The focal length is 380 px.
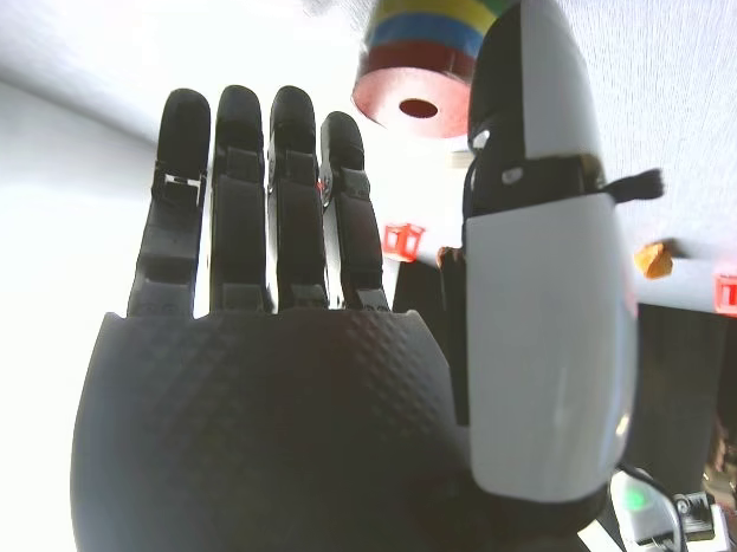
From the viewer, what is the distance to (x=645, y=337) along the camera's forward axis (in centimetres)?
98.4

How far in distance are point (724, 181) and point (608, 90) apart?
111 mm

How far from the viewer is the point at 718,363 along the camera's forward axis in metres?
0.916

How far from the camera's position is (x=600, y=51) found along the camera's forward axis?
12.7cm

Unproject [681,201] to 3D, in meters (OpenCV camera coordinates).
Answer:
(0.197, -0.047, 0.227)

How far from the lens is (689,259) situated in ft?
1.139

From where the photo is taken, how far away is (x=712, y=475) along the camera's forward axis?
0.890 m

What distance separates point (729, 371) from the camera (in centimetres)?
90.5

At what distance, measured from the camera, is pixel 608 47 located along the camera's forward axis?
0.125 meters

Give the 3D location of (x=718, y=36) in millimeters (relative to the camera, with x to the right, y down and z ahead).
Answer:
(110, -76, 111)

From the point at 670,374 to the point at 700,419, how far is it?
131mm

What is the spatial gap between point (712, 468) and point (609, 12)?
1262 millimetres

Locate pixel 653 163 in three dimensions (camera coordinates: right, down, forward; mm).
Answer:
(150, -59, 191)

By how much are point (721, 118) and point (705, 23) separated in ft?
0.195

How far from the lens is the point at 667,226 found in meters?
0.272

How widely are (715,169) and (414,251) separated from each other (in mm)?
296

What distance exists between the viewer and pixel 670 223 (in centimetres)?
26.6
